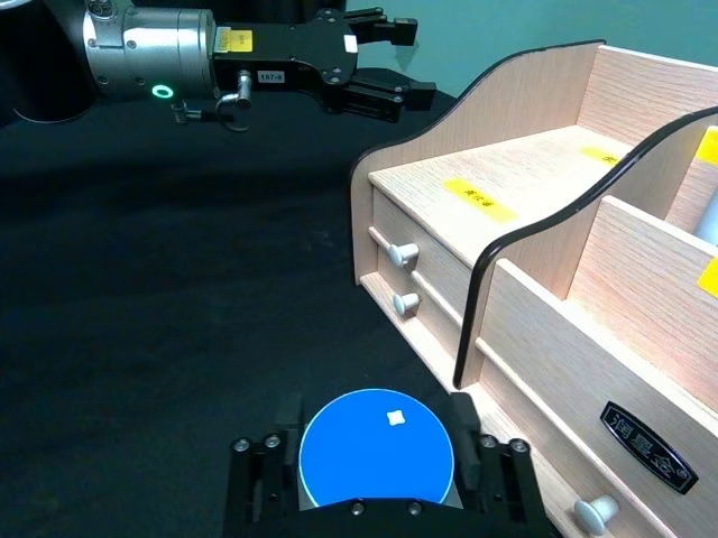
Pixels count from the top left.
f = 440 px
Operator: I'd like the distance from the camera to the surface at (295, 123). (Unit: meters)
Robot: Estimated at 0.567 m.
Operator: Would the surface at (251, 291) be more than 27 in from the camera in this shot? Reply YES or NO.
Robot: NO
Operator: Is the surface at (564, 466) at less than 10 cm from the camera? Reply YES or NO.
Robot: NO
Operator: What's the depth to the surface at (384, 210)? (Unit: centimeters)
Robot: Its depth is about 26.2 cm.
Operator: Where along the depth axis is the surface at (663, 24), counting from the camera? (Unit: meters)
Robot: 0.379 m.
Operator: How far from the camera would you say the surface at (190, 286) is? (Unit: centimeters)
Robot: 31.5 cm from the camera.
